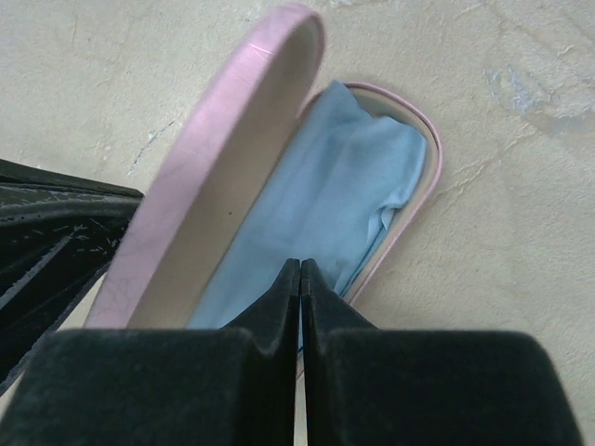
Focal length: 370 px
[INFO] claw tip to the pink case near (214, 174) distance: 6.0 cm
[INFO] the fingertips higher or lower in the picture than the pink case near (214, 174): lower
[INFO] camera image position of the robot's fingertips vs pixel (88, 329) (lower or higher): higher
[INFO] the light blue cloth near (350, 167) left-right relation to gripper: right
